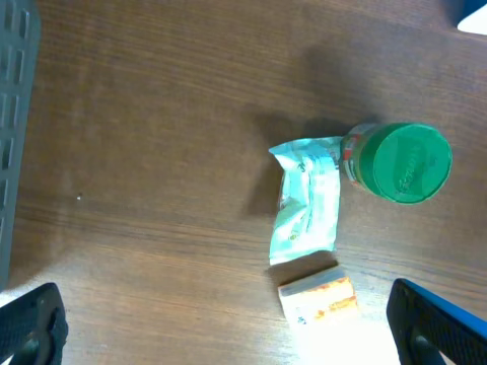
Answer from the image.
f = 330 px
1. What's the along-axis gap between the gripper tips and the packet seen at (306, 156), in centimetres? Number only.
20.7
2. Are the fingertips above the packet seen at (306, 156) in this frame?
no
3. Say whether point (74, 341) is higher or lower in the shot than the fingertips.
lower
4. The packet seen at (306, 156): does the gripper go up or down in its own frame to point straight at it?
down
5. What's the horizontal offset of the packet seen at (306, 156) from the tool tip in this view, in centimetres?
right: 7.1
